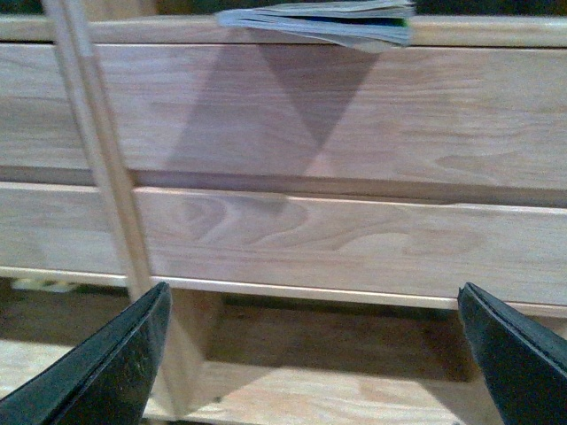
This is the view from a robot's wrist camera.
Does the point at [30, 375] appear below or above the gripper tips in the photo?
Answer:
Below.
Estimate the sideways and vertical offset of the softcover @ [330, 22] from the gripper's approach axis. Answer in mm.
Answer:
28 mm to the right, 64 mm up.
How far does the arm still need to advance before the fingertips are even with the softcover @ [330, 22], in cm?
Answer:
About 24.5 cm.
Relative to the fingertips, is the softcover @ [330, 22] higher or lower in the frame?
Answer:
Higher.
